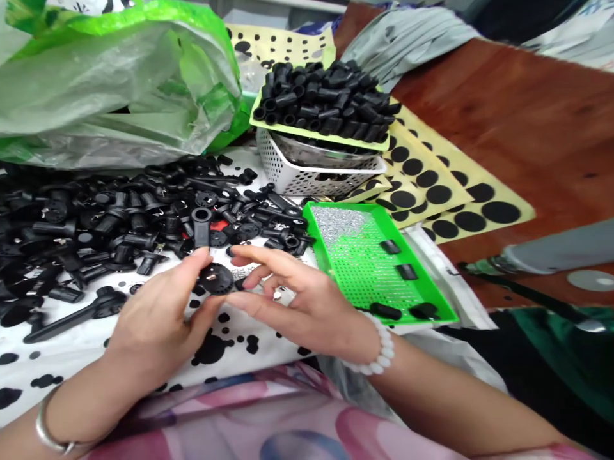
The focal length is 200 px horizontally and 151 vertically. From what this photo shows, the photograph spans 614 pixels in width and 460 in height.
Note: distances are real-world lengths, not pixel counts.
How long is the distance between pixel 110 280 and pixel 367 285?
354 millimetres

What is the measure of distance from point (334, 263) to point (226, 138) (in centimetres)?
36.7

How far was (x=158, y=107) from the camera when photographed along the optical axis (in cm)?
24.9

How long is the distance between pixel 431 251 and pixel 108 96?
1.663 ft

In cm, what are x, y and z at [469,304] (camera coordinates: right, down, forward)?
(21.2, 13.8, 36.9)

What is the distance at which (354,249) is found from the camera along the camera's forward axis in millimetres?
372

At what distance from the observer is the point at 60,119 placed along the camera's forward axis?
0.134 m

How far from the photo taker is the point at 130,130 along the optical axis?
0.242 m

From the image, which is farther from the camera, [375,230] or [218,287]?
[375,230]

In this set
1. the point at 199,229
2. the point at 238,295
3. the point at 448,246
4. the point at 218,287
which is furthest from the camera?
the point at 448,246

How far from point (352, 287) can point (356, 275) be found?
0.079ft

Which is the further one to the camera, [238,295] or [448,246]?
[448,246]

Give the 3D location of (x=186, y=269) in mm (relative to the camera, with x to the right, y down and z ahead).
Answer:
(-83, 38, 122)

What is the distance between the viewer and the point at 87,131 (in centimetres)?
16.9

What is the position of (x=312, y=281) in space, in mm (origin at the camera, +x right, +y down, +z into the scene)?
(2, 50, 156)

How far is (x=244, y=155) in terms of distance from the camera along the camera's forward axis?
1.422 ft

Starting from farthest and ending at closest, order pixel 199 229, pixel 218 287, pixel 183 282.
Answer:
pixel 199 229
pixel 218 287
pixel 183 282

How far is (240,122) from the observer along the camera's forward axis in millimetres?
367

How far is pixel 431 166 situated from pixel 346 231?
17.4 cm

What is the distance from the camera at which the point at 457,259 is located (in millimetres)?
384

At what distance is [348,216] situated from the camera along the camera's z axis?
41.0 centimetres

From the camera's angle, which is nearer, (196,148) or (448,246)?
(196,148)

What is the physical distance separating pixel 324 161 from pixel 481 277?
0.308m
